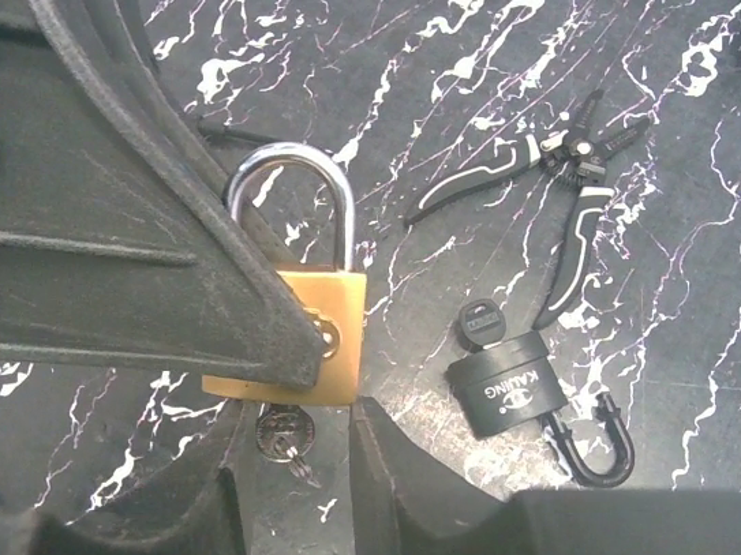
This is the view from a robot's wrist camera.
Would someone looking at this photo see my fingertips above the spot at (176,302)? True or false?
False.
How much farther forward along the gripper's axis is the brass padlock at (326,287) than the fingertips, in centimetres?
0.9 centimetres.
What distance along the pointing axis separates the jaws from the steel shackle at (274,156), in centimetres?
3.2 centimetres.
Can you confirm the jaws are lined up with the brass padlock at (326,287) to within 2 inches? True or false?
True.
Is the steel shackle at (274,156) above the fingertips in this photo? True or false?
True.
